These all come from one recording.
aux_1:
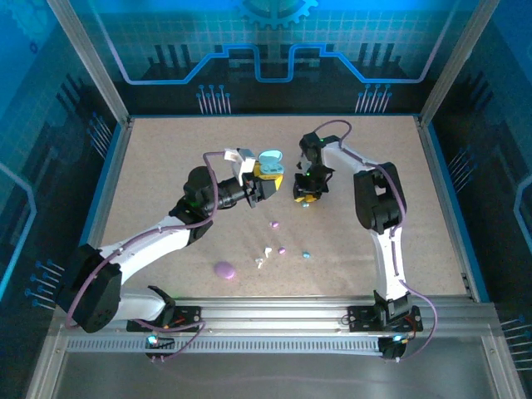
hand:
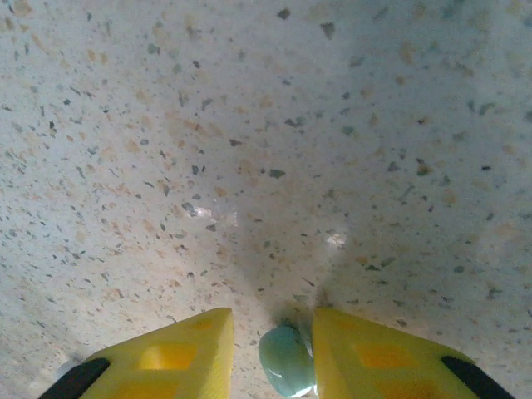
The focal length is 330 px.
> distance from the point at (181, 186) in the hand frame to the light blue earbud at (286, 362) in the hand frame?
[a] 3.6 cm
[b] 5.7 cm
b
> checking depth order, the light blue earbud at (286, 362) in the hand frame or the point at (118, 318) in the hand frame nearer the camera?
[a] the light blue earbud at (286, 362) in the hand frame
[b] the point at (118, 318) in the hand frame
a
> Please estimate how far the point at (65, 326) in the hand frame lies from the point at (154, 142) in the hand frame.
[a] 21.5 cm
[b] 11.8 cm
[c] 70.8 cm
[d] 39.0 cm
b
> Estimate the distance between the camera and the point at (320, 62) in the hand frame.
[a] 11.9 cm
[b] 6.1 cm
b
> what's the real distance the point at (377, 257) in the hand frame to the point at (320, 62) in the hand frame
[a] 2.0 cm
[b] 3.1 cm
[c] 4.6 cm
c
